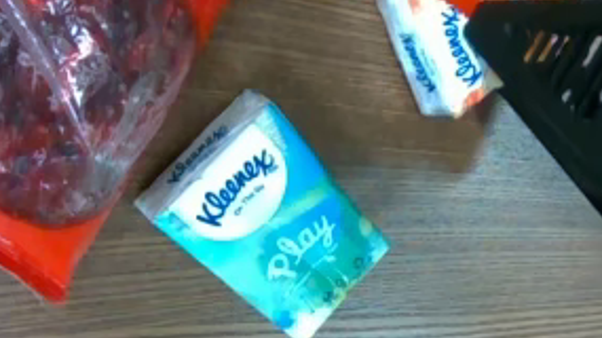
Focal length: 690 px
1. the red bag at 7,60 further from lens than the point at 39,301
No
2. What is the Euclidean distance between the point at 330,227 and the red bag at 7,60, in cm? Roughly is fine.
Close to 11 cm.
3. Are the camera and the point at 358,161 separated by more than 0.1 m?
Yes
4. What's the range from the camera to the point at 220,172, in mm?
Around 215 mm.
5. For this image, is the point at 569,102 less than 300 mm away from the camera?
Yes
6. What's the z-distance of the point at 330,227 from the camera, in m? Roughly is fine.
Maybe 0.23 m.
